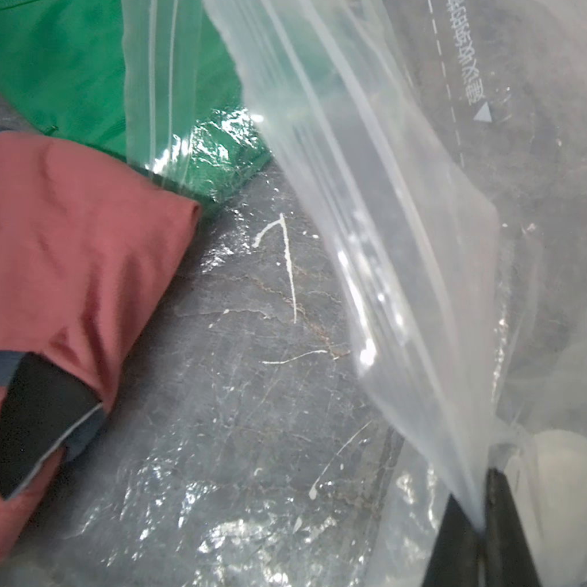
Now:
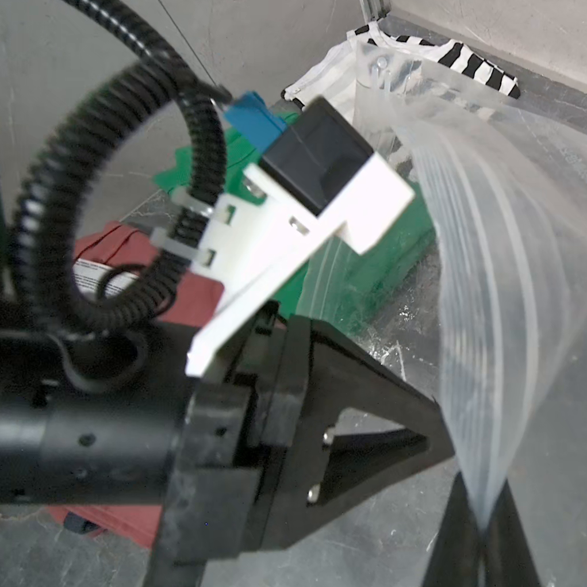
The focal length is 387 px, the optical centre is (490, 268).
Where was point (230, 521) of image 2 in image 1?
moved
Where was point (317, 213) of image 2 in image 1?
moved
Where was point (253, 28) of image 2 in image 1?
out of view
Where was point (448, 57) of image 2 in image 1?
out of view
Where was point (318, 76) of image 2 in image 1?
out of view
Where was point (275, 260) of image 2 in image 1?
moved
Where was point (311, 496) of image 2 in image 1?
moved
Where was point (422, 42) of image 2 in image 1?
out of view
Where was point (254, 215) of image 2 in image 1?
moved
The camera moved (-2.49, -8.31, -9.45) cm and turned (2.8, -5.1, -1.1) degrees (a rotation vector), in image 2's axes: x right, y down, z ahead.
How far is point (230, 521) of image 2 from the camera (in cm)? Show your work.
In image 1: it moved, so can't triangulate
Estimated depth ≈ 10.0 cm
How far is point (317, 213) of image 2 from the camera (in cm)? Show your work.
In image 1: it moved, so can't triangulate
Estimated depth ≈ 11.6 cm
